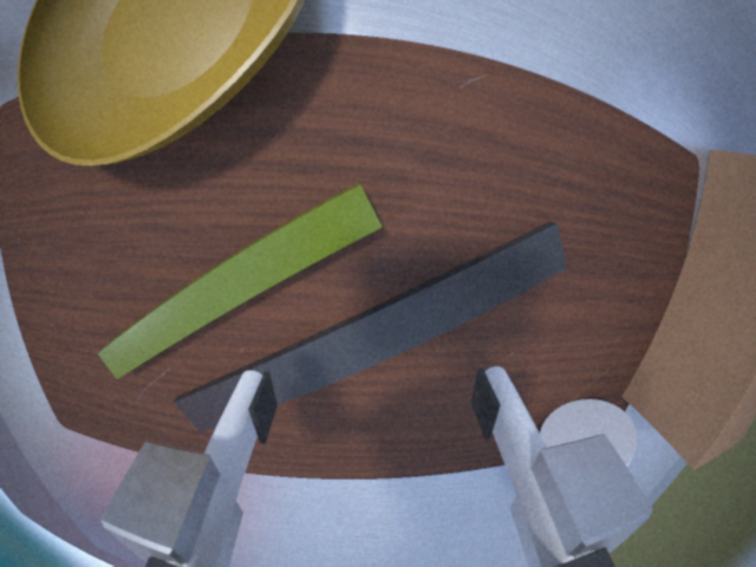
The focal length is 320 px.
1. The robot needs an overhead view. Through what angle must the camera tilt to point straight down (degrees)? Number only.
21
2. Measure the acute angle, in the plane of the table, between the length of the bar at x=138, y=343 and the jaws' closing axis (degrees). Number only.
26
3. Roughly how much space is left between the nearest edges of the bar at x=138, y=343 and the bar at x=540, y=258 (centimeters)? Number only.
2.9
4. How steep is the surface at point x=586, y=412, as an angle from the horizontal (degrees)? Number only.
90
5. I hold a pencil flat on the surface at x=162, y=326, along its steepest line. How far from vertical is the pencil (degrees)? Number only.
90
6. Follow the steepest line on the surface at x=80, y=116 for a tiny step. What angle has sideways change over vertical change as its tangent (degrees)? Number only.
48
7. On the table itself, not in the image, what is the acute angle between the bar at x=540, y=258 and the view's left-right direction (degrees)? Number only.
25
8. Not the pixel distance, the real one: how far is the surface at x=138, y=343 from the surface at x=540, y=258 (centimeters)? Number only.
19.2
